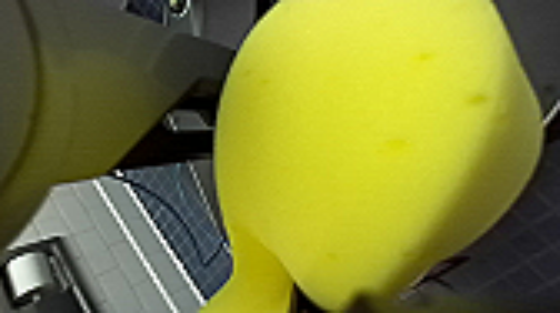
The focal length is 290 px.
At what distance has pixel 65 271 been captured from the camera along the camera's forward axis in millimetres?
948

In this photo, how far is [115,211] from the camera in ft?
3.571

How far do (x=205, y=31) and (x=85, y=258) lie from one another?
2.964 feet

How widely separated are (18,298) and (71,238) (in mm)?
211

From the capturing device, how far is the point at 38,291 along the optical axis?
0.918 m

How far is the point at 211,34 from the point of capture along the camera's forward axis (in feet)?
1.697

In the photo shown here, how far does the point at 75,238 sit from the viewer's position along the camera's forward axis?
1005 millimetres

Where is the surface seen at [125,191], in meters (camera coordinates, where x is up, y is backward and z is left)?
(-0.126, -1.130, 0.573)

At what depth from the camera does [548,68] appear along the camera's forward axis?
0.300 metres

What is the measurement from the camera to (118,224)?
1.089 m

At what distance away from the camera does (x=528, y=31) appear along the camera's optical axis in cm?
30.5

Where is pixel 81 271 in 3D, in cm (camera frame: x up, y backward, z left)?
(-37.9, -97.4, 64.2)

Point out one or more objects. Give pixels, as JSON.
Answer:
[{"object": "dark blue floor tiles", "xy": [178, 221]}]
